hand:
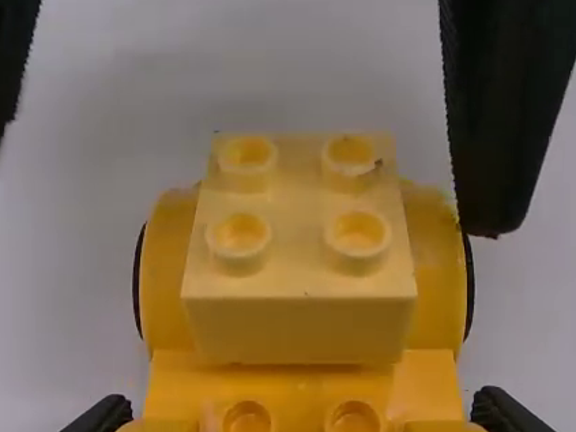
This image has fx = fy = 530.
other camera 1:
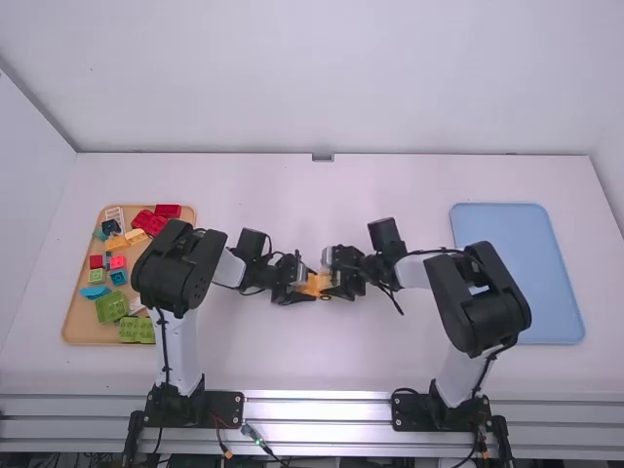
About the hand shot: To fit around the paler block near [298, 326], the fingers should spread 33 millimeters.
